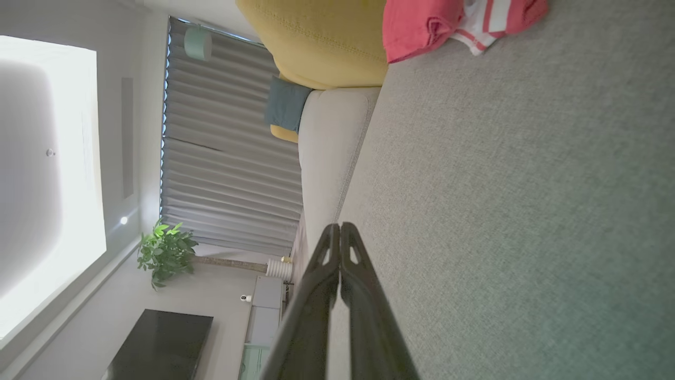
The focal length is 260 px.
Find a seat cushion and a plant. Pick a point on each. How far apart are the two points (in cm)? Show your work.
Seat cushion: at (334, 139), depth ≈ 75.8 cm
Plant: at (165, 249), depth ≈ 318.5 cm
Offset across the image ≈ 223.6 cm
Depth offset = 318.5 - 75.8 = 242.7 cm
Total distance = √(offset across the image² + depth offset²) = √(223.6² + 242.7²) = 330.0 cm
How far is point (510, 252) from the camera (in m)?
0.136
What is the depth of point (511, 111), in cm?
14.7
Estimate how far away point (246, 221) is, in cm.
415.7
